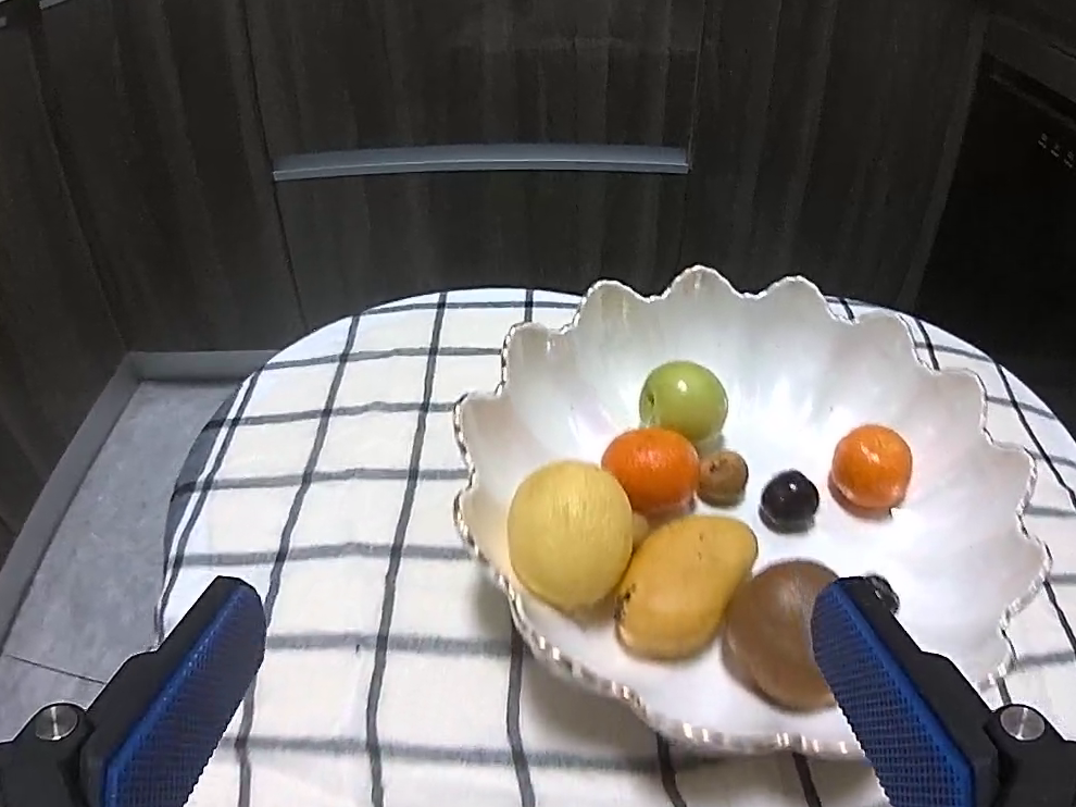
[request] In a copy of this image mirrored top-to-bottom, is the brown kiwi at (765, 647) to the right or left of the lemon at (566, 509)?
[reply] right
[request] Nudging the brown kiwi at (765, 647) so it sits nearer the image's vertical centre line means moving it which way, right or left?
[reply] left
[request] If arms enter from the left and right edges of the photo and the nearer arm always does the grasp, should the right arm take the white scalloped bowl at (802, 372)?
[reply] yes
